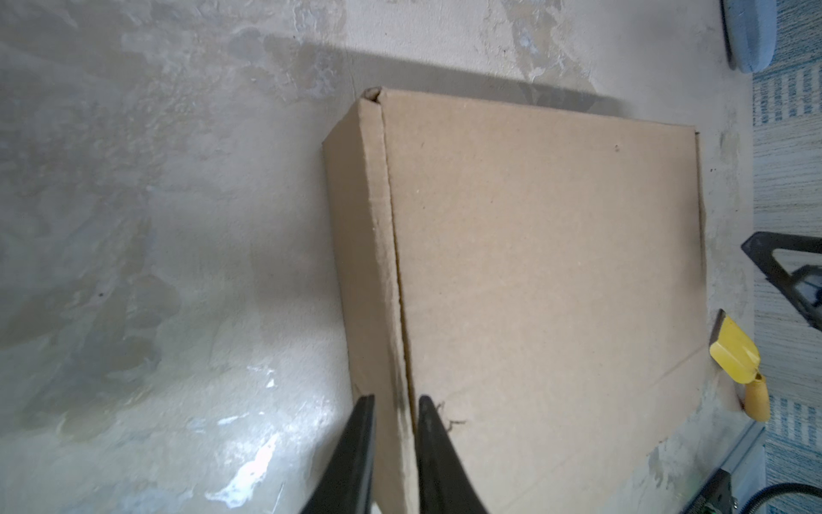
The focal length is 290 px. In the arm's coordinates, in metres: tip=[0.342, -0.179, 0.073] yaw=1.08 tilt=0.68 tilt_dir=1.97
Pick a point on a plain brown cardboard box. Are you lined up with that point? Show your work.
Plain brown cardboard box: pixel (518, 247)
Going straight down, the gripper lands at: (338, 360)
Error right in the image ≈ 0.067 m
Error up in the image ≈ 0.053 m
Image right, in the arm's axes = (cos(yaw), sin(yaw)) = (cos(1.08), sin(1.08)) = (0.471, 0.882)
Image up, in the arm's axes = (-sin(yaw), cos(yaw)) = (-0.882, 0.471)
Move = error right × image right + error up × image up = 0.067 × (0.471, 0.882) + 0.053 × (-0.882, 0.471) = (-0.015, 0.084) m
New position = tip + move = (0.342, -0.179) + (-0.015, 0.084) = (0.327, -0.095) m
Distance to move = √((-0.015)² + 0.084²) = 0.085 m
Lined up (within 0.02 m)? 0.085 ≥ 0.02, so no
